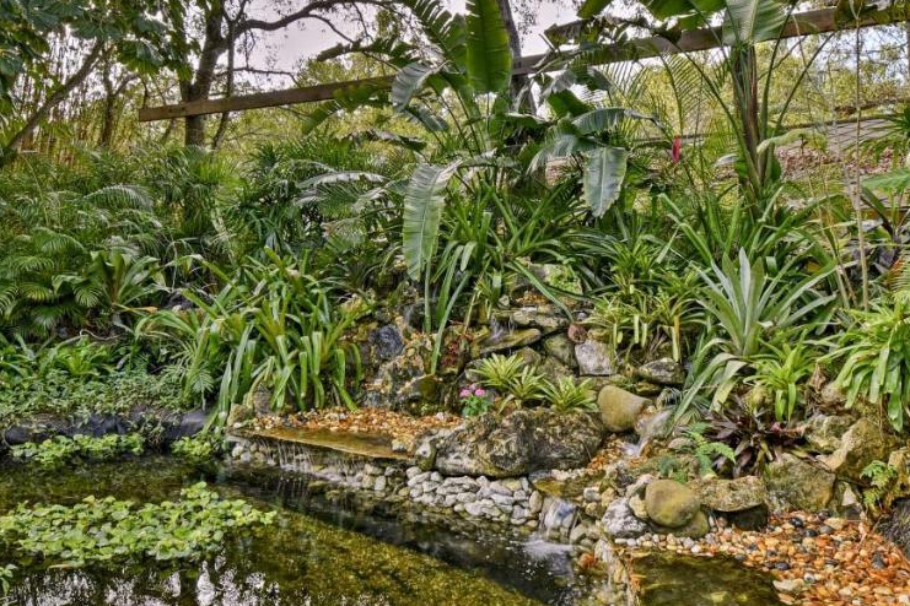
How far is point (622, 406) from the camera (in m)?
3.561
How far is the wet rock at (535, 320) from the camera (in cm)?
414.8
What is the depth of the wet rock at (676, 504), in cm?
275.6
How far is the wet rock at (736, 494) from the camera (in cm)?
274.0
